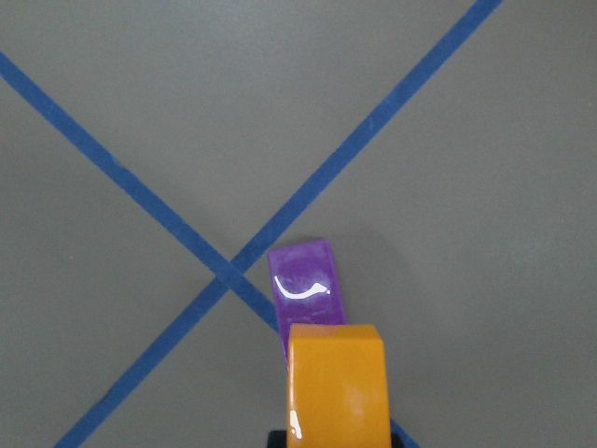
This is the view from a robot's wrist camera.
The range from the camera to the orange trapezoid near (337, 383) is 13.9 cm.
The depth of the purple brick near (304, 285) is 20.1 cm.
Along the camera's viewing axis, the spot at (478, 259) is 22.4 cm out.
The camera is separated from the spot at (296, 335) by 14.7 cm.
The scene depth at the spot at (364, 317) is 22.6 cm.
The scene depth at the spot at (119, 336) is 22.9 cm.
